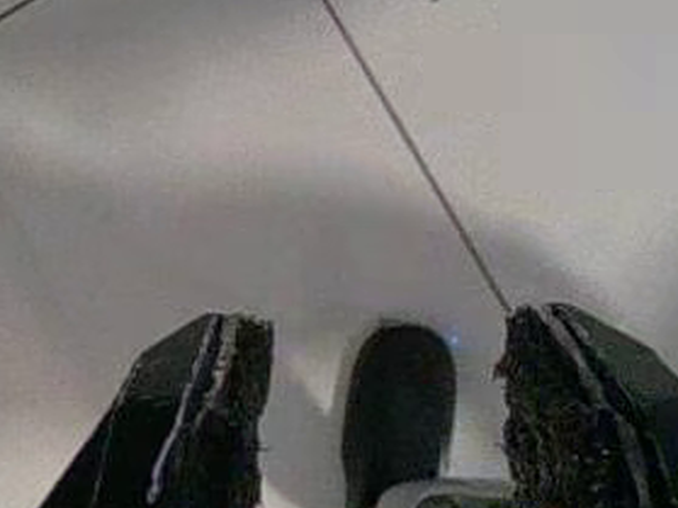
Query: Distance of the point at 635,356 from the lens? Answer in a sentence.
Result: It's roughly 95 mm from the lens.
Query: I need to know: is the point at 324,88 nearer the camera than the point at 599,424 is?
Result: no
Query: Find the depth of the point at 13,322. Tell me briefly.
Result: 641 mm.
